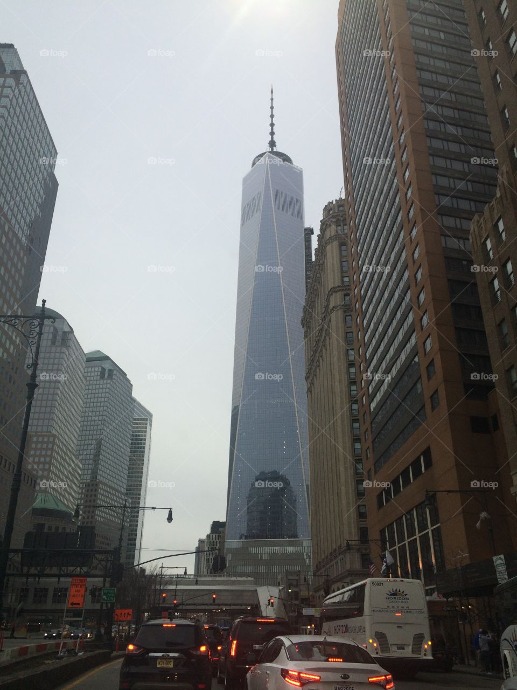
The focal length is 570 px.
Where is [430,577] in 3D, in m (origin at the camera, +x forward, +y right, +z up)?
(51.69, 15.58, -20.99)

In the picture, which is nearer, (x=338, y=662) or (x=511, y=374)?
(x=338, y=662)

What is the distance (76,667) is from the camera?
1803 cm

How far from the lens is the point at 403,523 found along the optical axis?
62500 millimetres

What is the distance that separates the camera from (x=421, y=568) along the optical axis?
2173 inches

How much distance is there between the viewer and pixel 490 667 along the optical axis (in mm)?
25500

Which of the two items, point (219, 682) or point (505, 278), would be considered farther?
point (505, 278)

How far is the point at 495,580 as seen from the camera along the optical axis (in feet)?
89.7

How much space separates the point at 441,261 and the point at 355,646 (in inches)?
2101

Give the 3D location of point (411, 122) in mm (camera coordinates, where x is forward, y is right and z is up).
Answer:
(66500, 17846, 25938)

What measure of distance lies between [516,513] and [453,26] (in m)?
65.0

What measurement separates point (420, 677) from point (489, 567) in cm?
689

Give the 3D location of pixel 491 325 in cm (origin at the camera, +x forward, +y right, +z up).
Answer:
(4538, 1855, 156)

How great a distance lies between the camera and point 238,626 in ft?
53.7

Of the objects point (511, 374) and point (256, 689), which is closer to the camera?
point (256, 689)

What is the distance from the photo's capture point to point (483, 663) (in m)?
25.4

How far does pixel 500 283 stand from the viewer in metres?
44.1

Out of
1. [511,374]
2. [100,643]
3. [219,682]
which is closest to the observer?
[219,682]

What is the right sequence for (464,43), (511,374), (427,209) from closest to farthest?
(511,374) → (427,209) → (464,43)

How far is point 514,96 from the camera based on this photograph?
41.7 m

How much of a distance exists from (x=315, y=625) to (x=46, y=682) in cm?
5790

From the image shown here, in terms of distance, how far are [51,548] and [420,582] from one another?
3997 cm

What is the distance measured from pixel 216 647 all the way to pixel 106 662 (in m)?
5.49
